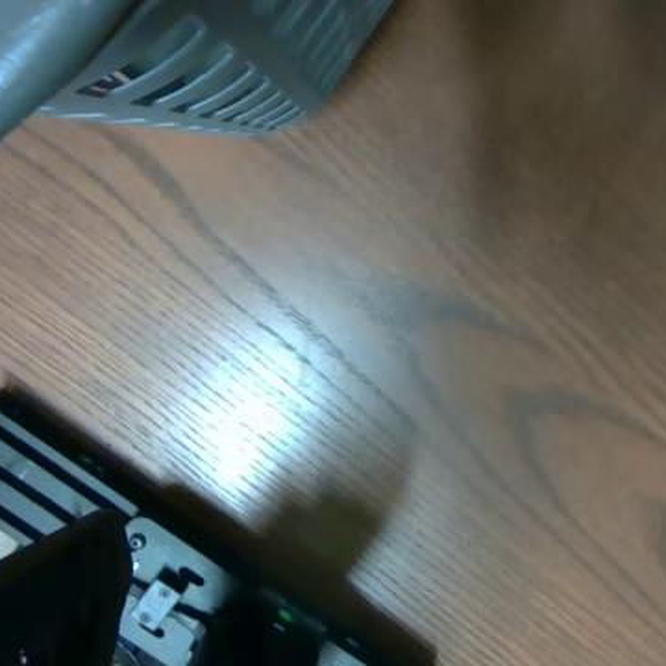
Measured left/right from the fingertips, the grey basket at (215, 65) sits 48 millimetres left.
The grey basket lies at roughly 144 millimetres from the camera.
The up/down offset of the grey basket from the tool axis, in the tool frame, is 67 millimetres up.
